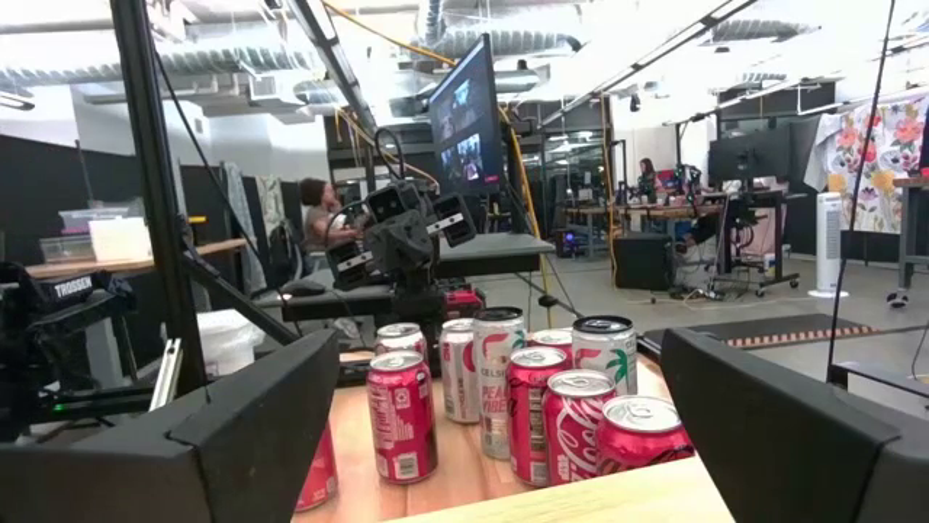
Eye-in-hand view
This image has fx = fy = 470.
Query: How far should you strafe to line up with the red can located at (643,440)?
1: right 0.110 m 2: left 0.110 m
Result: 1: right 0.110 m
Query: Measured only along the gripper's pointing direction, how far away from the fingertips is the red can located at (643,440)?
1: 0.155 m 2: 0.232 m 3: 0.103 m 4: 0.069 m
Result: 1: 0.155 m
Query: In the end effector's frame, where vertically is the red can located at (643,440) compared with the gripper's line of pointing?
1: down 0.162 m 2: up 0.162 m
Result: 1: down 0.162 m
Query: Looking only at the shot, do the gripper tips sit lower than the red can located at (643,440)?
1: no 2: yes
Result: 1: no
